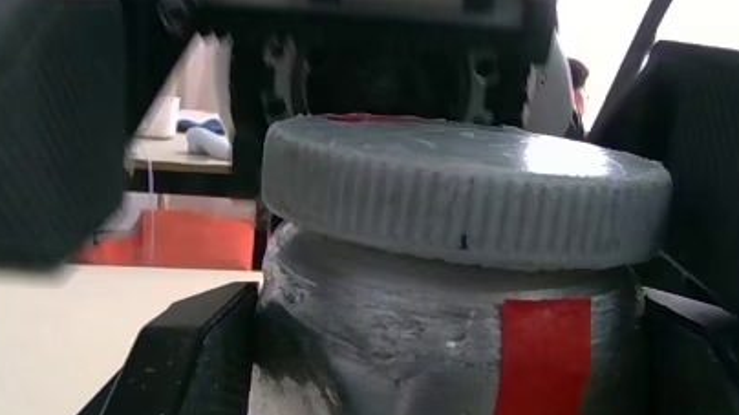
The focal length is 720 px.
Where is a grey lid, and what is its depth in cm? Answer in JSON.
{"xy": [436, 191], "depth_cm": 7.1}
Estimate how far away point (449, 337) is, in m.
0.072
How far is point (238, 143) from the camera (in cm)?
12.9
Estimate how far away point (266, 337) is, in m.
0.090
